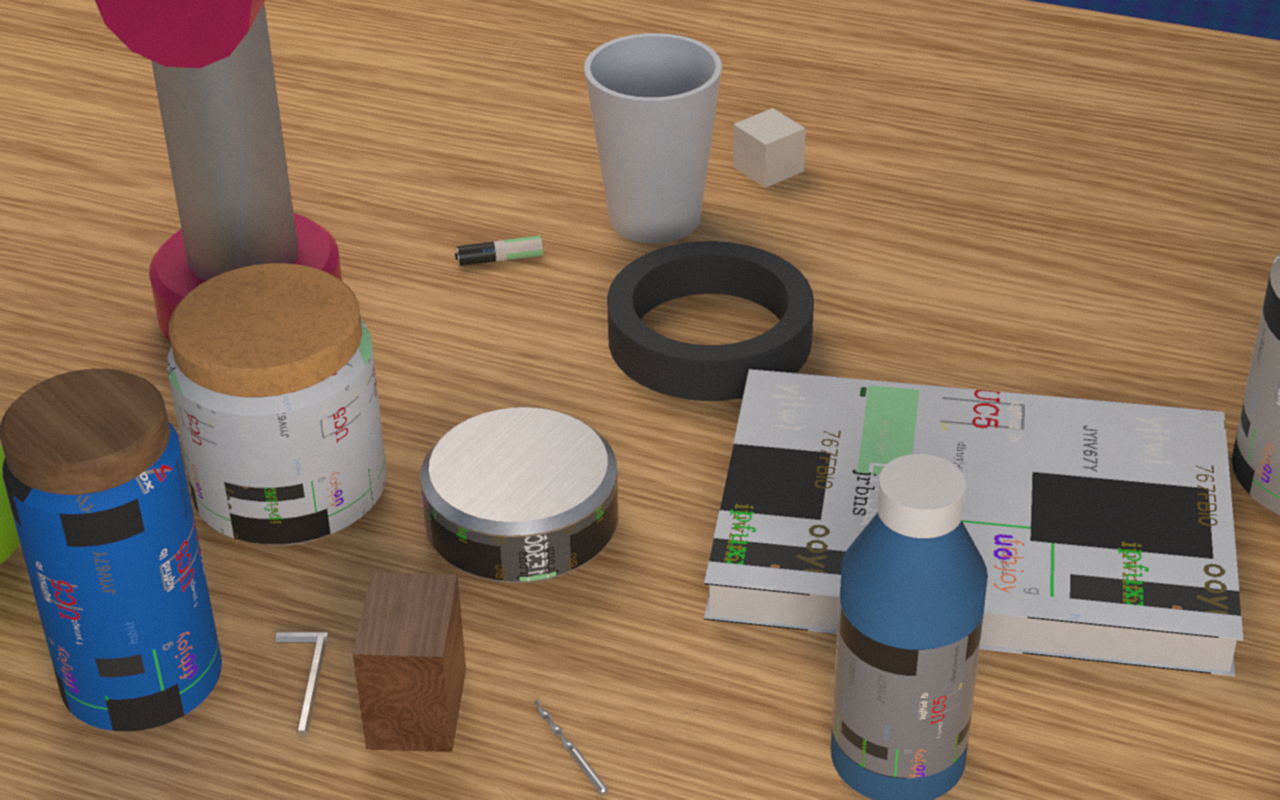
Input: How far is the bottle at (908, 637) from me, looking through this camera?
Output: 73.4 centimeters
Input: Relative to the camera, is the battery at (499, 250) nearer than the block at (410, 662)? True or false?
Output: false
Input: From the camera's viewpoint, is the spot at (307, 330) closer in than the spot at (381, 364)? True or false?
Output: true
